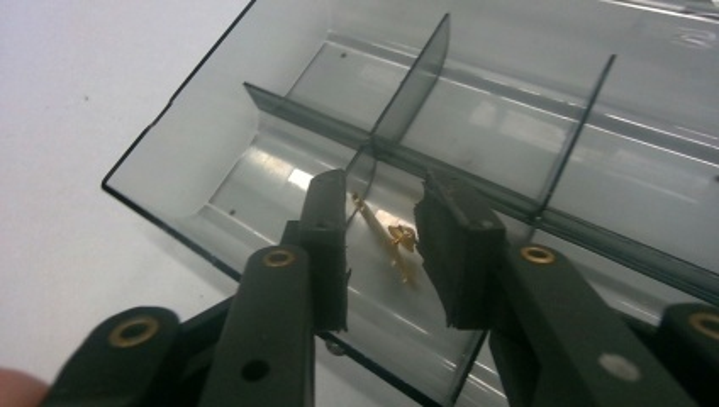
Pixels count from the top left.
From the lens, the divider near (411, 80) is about 13.5 centimetres away.
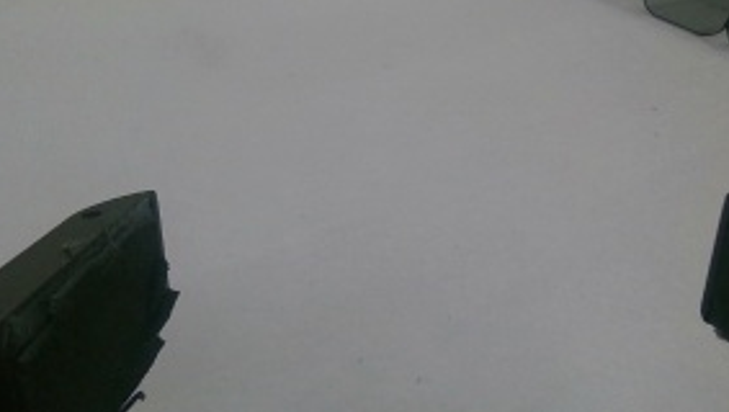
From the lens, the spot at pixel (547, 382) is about 15.2 centimetres away.
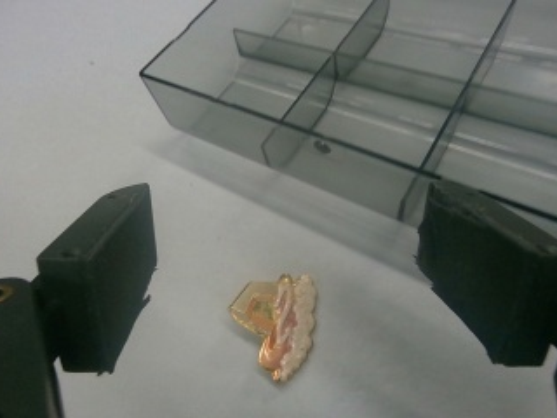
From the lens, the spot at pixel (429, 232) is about 9.5 centimetres away.
